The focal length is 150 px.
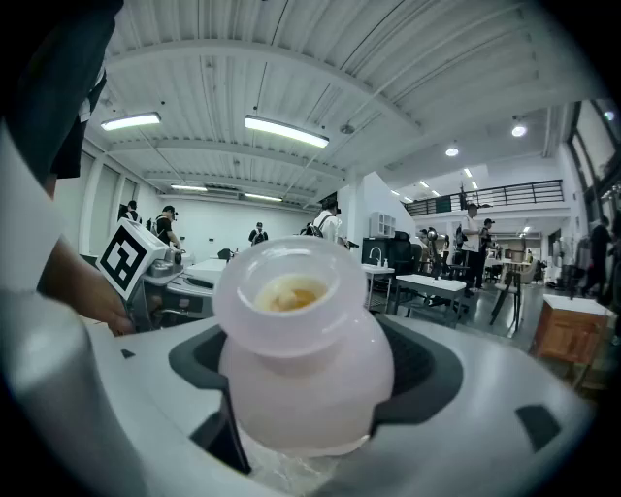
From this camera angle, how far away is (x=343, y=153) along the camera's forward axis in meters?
2.565

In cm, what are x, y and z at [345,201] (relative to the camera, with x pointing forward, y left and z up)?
(355.7, -88.2, 110.3)

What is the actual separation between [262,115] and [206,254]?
516.5 cm

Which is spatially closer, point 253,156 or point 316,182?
point 253,156

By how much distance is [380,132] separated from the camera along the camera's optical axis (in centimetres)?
181.3

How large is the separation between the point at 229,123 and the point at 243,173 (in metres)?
1.954

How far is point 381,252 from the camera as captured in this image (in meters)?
2.487

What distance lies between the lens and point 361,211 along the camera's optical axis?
2897mm

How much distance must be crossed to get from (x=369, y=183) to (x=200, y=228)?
20.132 ft

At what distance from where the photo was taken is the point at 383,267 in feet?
7.199

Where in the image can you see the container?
(302, 369)

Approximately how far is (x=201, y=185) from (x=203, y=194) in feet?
1.591

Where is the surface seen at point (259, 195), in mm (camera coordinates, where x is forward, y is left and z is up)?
(4597, 1706, 1650)

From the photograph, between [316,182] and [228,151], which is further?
[316,182]

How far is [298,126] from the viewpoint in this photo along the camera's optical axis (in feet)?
6.319

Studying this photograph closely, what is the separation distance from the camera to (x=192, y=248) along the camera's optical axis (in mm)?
4728

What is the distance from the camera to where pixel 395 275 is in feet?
6.876
